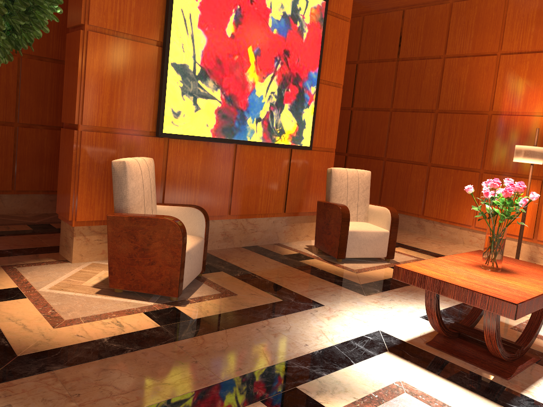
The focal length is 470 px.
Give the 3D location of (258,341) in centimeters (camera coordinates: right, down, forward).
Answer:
(-8, 95, 284)

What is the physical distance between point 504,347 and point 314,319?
1.20m

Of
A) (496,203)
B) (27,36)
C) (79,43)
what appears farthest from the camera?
(79,43)

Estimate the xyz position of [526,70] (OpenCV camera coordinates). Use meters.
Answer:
(3.30, -1.47, 6.07)

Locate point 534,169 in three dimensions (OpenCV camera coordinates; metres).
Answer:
(3.36, -0.19, 5.99)

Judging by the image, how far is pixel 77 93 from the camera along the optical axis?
3803 millimetres

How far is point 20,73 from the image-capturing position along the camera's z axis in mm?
5444

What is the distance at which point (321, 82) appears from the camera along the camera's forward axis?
18.4ft

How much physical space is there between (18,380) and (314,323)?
179 cm

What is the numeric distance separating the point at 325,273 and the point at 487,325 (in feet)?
6.56

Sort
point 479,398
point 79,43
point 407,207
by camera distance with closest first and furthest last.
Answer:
point 479,398, point 79,43, point 407,207

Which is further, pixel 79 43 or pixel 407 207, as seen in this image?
pixel 407 207

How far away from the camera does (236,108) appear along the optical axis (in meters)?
4.74

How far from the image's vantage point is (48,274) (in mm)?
3630

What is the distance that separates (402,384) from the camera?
98.5 inches

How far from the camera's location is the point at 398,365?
2.72m

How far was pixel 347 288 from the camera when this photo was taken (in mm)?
4073

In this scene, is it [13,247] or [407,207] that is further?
[407,207]

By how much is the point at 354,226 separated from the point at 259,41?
2.18 meters

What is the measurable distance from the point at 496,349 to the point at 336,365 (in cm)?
91

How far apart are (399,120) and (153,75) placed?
4.53m

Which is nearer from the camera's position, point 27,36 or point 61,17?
point 27,36

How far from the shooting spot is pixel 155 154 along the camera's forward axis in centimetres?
429
